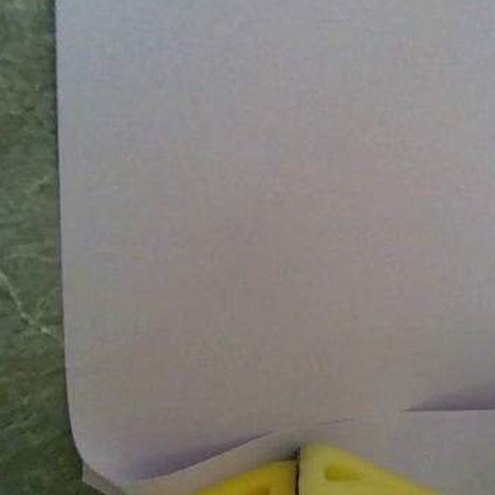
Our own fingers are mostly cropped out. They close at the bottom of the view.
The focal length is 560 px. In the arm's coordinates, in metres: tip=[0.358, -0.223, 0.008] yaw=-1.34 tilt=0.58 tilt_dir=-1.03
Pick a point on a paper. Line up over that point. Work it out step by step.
Paper: pixel (338, 133)
Going straight down, the gripper lands at: (305, 475)
Error right in the image ≈ 0.007 m
Error up in the image ≈ 0.055 m
Image right, in the arm's axes = (cos(yaw), sin(yaw)) = (cos(-1.34), sin(-1.34)) = (0.229, -0.973)
Image up, in the arm's axes = (-sin(yaw), cos(yaw)) = (0.973, 0.229)
Move = error right × image right + error up × image up = 0.007 × (0.229, -0.973) + 0.055 × (0.973, 0.229) = (0.055, 0.006) m
Target = tip + move = (0.358, -0.223) + (0.055, 0.006) = (0.413, -0.217) m
Length of the move = √(0.055² + 0.006²) = 0.055 m
Lined up already (within 0.02 m)? 0.055 ≥ 0.02, so no
